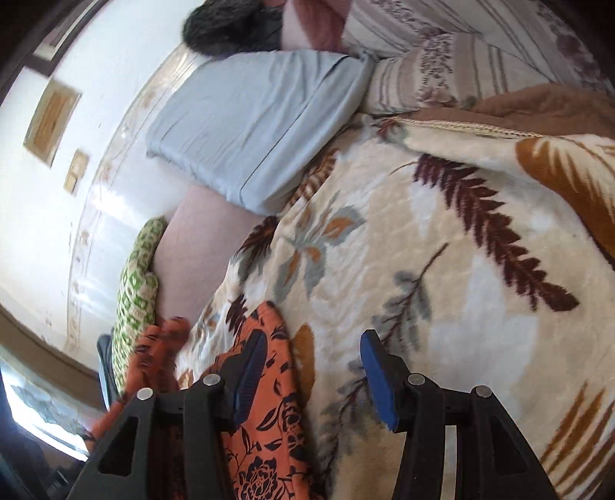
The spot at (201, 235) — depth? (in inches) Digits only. 20.4
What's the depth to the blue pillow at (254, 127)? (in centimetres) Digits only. 34.5
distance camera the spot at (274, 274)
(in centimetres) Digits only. 34.0
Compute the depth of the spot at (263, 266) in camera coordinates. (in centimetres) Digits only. 41.2
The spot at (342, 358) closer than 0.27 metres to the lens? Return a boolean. true
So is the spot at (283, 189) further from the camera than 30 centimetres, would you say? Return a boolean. true
